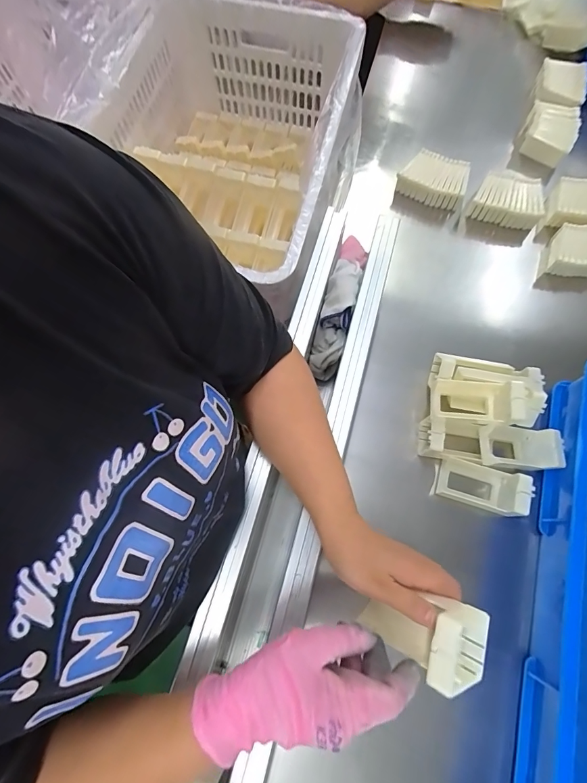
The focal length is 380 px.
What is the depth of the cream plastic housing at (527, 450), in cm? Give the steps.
Edge pixels: (479, 444), (564, 452)
Actual size ≈ 11.5 cm
Size in the image = √((564 − 479)² + (452 − 444)²) = 85 px
Depth = focal length × actual size ÷ size in the image = 380 × 11.5 ÷ 85 = 51.4 cm
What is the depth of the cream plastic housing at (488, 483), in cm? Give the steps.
Edge pixels: (434, 476), (531, 500)
Actual size ≈ 13.7 cm
Size in the image = √((531 − 434)² + (500 − 476)²) = 100 px
Depth = focal length × actual size ÷ size in the image = 380 × 13.7 ÷ 100 = 52.1 cm
